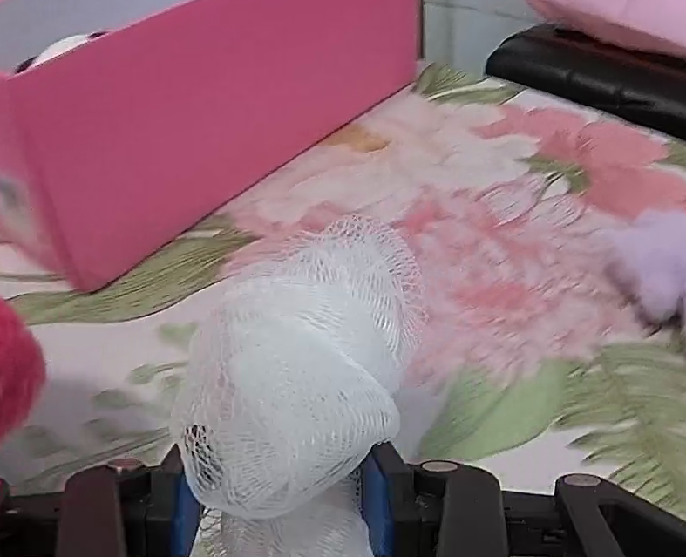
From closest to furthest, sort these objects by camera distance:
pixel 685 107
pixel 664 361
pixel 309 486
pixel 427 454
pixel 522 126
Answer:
pixel 309 486, pixel 427 454, pixel 664 361, pixel 522 126, pixel 685 107

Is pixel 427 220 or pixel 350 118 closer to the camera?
pixel 427 220

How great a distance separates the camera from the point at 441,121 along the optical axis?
39.1 cm

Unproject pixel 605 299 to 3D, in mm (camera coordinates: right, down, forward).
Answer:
(115, 9, 267)

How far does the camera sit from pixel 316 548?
0.115 meters

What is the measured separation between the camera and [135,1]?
447mm

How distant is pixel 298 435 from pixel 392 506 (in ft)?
0.068

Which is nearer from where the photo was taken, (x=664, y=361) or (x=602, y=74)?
(x=664, y=361)

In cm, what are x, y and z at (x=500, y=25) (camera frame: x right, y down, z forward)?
(27.5, -42.8, 102.7)

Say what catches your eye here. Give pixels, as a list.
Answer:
- white mesh puff (295, 366)

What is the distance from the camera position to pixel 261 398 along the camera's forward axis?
4.40 inches

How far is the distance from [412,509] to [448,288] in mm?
183

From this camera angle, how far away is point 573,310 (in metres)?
0.262

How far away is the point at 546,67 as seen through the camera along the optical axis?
822 millimetres

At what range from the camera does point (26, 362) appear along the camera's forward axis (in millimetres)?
165

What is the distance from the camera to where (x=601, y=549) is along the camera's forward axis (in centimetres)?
7.3

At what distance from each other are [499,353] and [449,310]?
2.9cm
